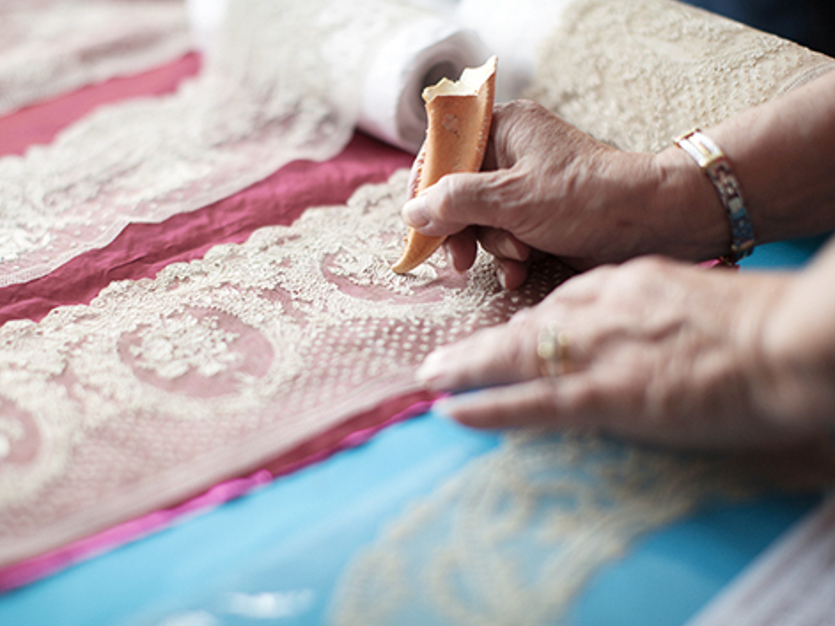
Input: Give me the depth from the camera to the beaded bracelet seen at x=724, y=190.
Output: around 21.7in
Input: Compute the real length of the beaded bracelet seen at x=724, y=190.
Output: around 2.4in
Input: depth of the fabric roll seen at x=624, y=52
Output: around 25.5in
